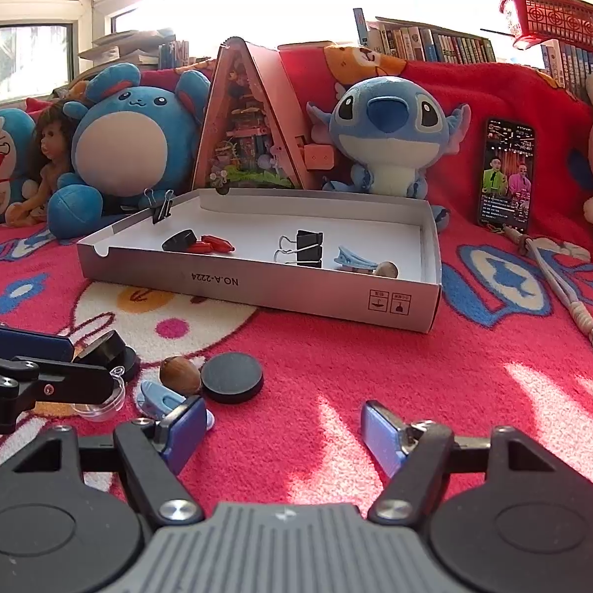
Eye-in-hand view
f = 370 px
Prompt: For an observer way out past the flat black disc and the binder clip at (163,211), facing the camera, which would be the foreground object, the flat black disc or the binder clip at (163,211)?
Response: the binder clip

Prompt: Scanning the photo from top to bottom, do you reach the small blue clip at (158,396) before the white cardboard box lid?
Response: no

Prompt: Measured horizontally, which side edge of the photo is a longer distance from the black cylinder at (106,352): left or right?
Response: right

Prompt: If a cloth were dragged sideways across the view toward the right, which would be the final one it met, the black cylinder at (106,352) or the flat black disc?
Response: the flat black disc

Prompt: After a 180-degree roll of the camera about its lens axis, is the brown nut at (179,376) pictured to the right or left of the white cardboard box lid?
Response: right

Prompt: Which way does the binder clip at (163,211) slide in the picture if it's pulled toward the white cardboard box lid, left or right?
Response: right

